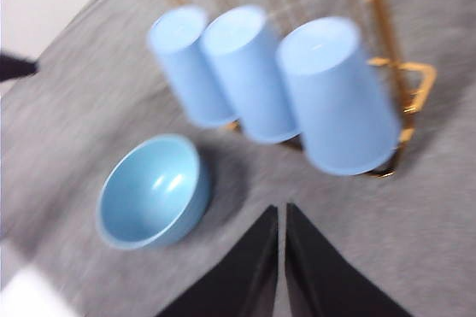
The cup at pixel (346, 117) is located one hundred sixty-two millimetres from the end effector's fingertips.
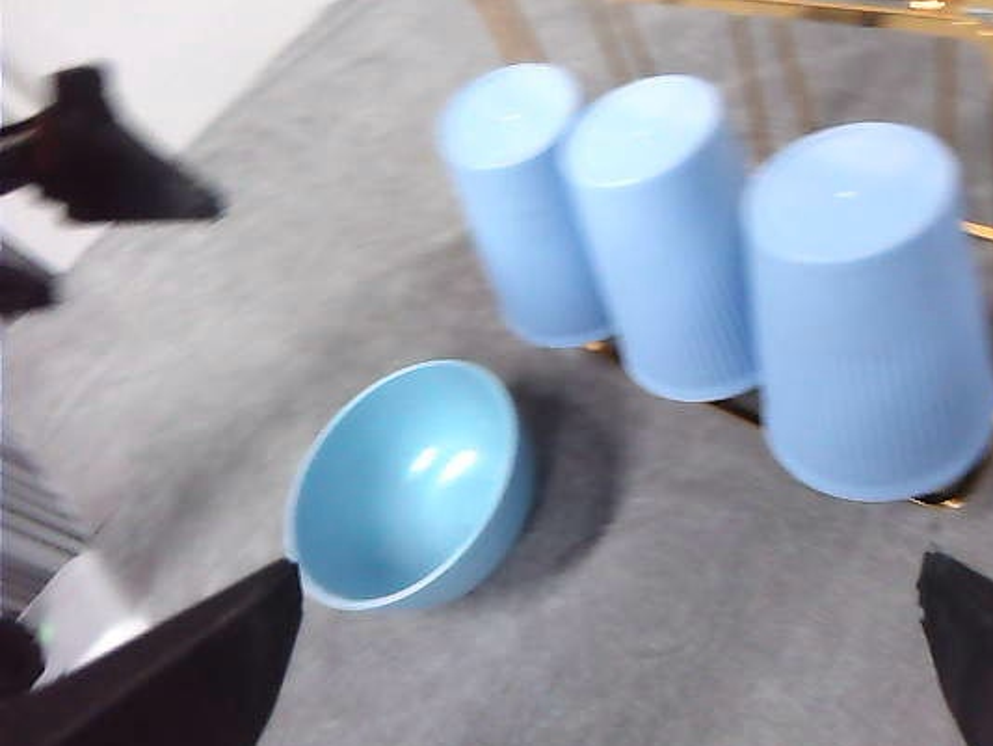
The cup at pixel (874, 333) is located one hundred forty-four millimetres from the end effector's fingertips.
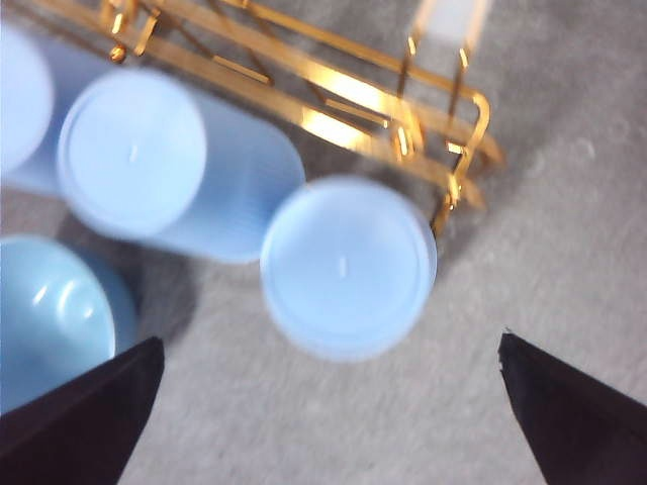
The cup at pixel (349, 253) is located thirty-seven millimetres from the end effector's fingertips.
